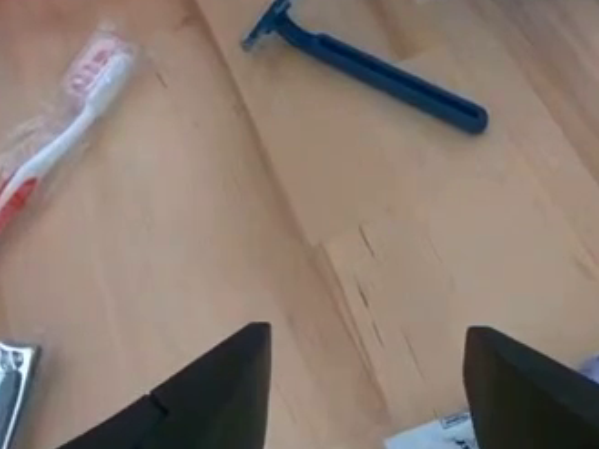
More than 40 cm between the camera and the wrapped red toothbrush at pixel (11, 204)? No
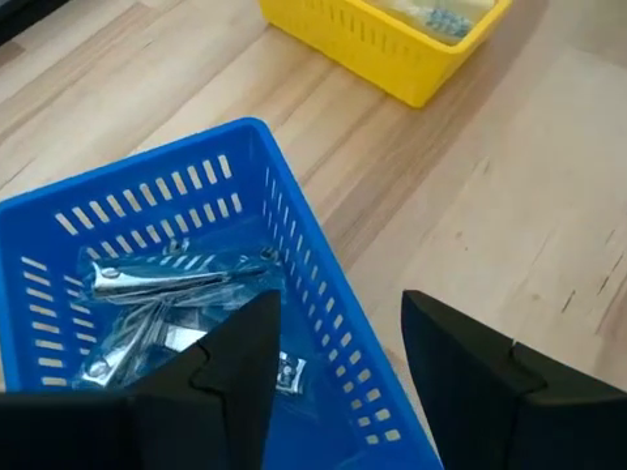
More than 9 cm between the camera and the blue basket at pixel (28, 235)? Yes
